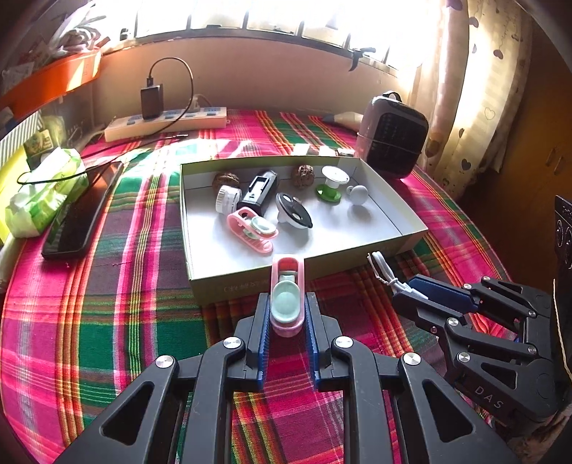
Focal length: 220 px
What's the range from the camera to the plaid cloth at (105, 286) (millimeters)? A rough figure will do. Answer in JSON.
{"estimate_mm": 138}
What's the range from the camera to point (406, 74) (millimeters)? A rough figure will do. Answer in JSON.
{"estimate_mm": 515}
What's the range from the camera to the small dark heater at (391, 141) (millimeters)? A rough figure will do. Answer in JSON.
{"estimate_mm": 299}
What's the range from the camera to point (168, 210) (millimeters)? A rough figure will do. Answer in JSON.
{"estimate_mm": 210}
